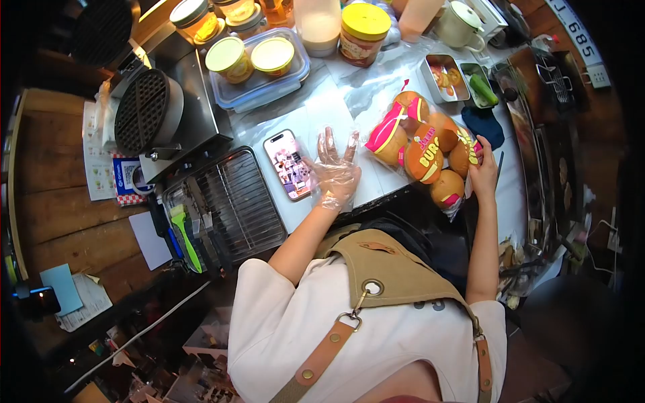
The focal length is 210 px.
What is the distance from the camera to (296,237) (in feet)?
1.203

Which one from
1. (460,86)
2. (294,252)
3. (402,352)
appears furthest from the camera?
(460,86)

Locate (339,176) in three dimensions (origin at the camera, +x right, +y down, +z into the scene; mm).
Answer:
(42, -41, 377)

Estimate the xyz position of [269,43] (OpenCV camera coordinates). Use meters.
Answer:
(-0.092, -0.305, 0.314)

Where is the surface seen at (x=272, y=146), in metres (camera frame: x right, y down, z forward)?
(-0.099, -0.117, 0.447)

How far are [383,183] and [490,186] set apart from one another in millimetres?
243

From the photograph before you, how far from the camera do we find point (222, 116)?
442 mm

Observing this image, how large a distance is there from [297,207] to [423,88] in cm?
44.4

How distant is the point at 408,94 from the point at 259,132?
0.355 meters

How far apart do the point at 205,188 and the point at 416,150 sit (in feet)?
1.716

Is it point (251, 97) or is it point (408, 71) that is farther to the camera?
point (408, 71)

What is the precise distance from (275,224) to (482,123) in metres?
0.634

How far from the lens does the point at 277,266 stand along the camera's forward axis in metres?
0.345

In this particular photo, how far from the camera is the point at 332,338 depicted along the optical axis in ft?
0.550

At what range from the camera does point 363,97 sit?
439 millimetres

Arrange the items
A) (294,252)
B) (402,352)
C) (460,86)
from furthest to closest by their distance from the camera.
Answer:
1. (460,86)
2. (294,252)
3. (402,352)

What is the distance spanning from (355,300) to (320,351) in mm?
68

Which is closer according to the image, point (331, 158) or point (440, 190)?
point (331, 158)

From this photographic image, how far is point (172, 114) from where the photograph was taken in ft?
0.976

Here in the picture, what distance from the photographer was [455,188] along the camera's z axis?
0.397 m

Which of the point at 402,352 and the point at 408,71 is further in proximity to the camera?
the point at 408,71

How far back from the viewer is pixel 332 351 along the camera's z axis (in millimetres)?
155

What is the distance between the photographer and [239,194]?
47.6cm
